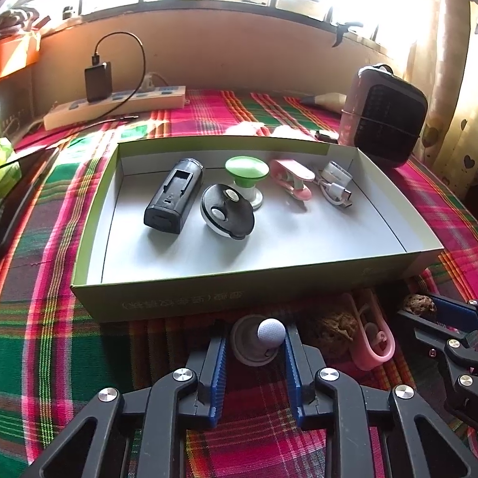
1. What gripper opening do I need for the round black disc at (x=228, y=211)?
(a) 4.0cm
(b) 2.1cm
(a)
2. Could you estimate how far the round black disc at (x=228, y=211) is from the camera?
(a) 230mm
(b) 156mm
(b)
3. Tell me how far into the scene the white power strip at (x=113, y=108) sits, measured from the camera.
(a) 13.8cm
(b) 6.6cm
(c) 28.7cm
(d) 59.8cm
(c)
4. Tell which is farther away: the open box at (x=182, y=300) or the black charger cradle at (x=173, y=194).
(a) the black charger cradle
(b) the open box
(a)
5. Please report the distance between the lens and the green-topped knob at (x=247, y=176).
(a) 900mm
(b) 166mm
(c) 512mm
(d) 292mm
(b)
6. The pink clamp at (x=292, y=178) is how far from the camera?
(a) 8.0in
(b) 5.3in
(a)
